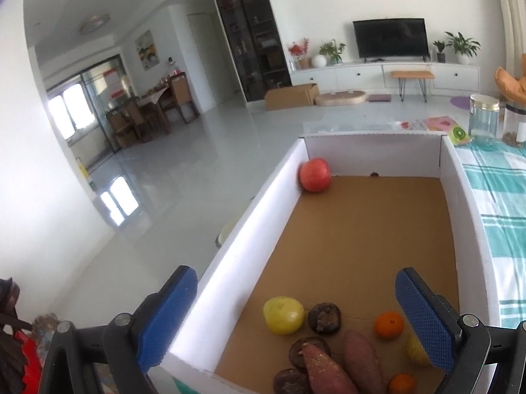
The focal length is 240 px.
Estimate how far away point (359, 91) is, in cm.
263.2
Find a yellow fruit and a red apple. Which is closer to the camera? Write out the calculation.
Yellow fruit: pixel (283, 314), depth ≈ 25.7 cm
Red apple: pixel (315, 174), depth ≈ 46.1 cm
Comparison: 25.7 < 46.1
Closer to the camera: yellow fruit
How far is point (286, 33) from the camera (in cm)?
260.2
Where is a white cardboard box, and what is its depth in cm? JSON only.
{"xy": [466, 214], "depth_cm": 25.3}
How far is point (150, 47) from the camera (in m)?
3.343
